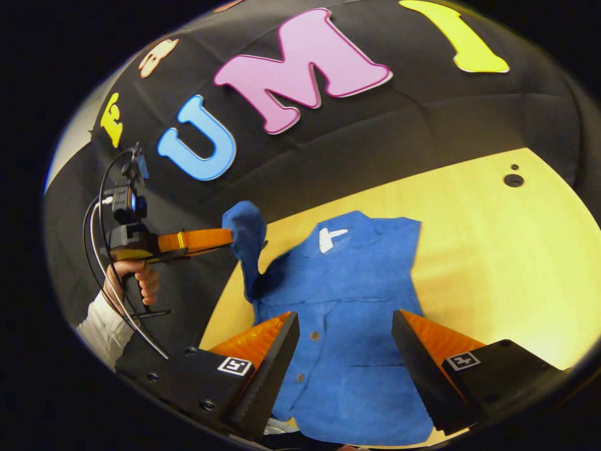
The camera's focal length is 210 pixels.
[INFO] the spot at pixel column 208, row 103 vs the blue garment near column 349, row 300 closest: the blue garment near column 349, row 300
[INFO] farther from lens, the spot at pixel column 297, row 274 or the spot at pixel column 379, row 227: the spot at pixel column 297, row 274
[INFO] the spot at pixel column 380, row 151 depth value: 0.456 meters
